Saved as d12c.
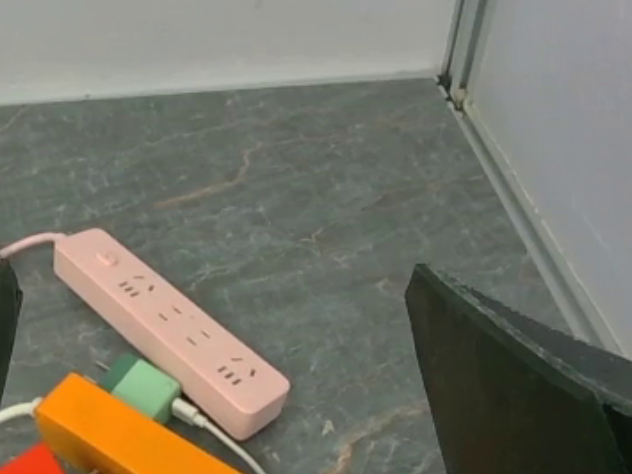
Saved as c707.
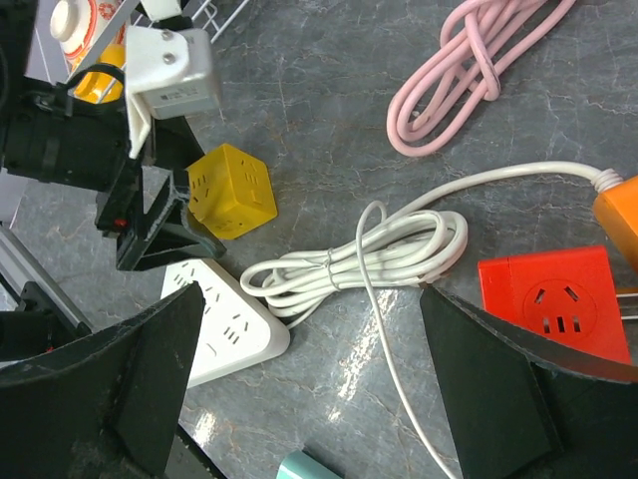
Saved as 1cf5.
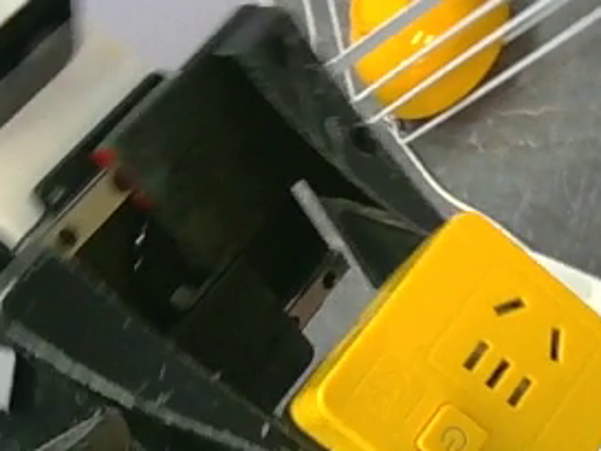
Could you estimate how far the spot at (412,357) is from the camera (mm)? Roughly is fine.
184 mm from the camera.
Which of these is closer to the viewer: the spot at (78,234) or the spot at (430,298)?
Pretty sure it's the spot at (430,298).
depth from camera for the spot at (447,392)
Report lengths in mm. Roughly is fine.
Maybe 184 mm.
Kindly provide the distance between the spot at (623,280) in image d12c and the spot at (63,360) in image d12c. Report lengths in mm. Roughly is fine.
Roughly 405 mm in a straight line.
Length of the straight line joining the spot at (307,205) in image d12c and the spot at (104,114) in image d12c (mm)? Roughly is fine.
234 mm
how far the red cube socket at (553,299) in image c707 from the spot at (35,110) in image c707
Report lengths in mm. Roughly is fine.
303 mm
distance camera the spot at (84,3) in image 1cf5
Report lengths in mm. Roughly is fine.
Depth: 780 mm.
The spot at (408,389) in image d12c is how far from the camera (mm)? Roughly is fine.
About 477 mm.
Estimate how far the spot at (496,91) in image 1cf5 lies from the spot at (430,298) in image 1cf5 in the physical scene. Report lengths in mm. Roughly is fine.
About 397 mm apart.
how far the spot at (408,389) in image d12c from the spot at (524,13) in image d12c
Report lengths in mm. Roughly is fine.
Around 364 mm.
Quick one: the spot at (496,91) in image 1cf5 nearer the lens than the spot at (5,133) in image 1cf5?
Nope
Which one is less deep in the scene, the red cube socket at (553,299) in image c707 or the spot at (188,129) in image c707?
I'd say the red cube socket at (553,299) in image c707.
